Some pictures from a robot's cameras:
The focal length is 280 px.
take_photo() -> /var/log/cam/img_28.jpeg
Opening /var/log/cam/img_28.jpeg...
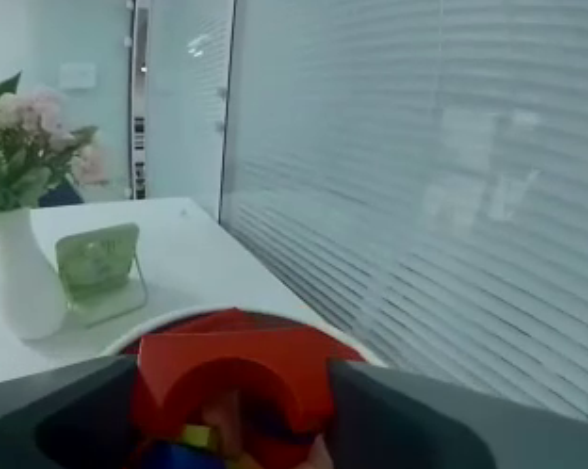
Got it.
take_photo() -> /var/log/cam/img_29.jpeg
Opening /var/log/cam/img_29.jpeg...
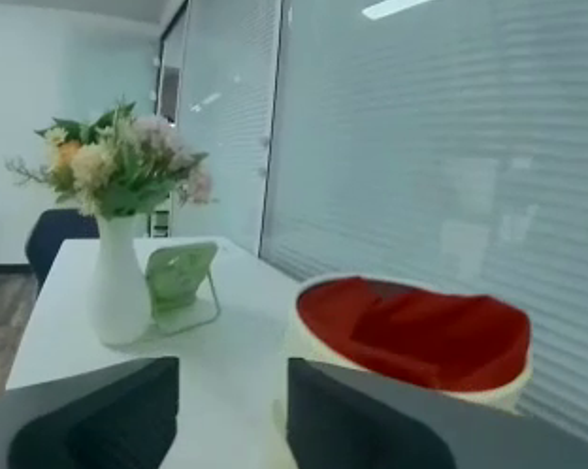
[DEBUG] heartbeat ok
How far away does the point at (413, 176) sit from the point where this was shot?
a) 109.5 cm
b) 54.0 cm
b)
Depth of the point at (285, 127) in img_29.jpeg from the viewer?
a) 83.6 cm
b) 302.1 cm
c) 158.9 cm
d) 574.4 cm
a)
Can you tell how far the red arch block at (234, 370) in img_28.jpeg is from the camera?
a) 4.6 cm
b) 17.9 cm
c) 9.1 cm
c)
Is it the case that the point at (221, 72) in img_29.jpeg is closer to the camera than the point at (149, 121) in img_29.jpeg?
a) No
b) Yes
a)
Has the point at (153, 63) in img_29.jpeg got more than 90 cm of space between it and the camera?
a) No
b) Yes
b)
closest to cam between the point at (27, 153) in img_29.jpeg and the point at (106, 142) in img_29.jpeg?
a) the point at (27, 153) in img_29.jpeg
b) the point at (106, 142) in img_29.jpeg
b)
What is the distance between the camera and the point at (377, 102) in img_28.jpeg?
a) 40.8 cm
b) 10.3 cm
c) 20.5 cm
a)
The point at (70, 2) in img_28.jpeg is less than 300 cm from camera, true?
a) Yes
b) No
a)
